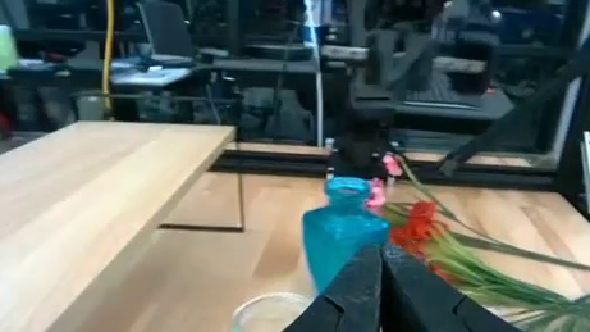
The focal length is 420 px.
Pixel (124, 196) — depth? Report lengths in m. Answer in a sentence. In camera coordinates, pixel (124, 196) has a depth of 0.336 m.
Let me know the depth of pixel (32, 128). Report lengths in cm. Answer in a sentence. The camera is separated from pixel (32, 128) by 266.0 cm.
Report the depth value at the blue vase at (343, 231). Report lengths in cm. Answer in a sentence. The blue vase at (343, 231) appears at a camera distance of 38.7 cm.
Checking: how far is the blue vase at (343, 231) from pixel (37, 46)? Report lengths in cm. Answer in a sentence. As the crow flies, the blue vase at (343, 231) to pixel (37, 46) is 261.0 cm.
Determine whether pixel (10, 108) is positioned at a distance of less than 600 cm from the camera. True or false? True.
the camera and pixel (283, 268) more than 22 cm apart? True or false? True.
